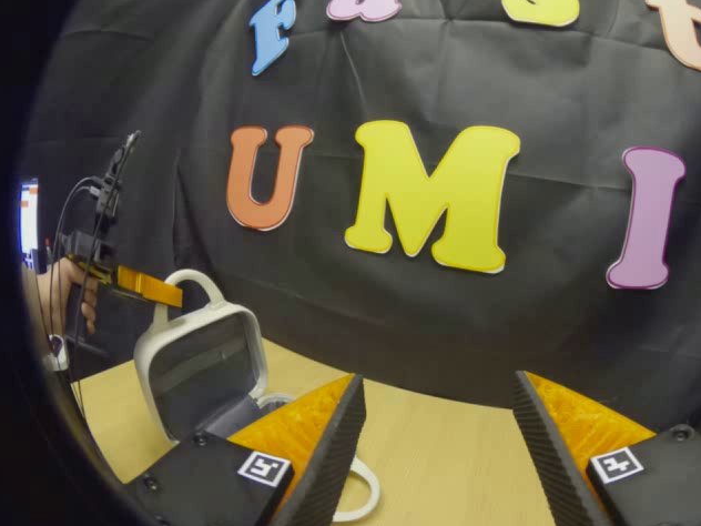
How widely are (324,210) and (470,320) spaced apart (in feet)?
1.392

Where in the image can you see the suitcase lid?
[201, 368]

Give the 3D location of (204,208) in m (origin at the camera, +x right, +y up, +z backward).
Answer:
(-0.493, 0.186, -1.075)

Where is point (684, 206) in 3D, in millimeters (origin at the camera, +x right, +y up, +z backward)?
(652, 109, -445)

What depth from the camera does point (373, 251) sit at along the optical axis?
0.734 metres

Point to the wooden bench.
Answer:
(438,495)

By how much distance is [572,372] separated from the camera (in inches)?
24.11

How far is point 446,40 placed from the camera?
60.0cm

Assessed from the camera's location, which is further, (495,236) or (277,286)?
(277,286)

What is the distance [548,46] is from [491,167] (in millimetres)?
351

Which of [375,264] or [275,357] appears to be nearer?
[375,264]

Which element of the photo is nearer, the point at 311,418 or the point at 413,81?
the point at 311,418

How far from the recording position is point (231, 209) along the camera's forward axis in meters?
0.987

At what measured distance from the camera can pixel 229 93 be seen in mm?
986

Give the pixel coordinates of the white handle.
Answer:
(202, 280)

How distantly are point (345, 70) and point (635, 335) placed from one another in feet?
3.183

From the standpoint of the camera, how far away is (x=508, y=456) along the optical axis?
1.792 feet

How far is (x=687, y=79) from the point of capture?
37.7 cm

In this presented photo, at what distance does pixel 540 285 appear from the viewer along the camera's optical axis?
58.0 cm

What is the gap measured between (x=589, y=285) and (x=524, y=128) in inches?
14.70
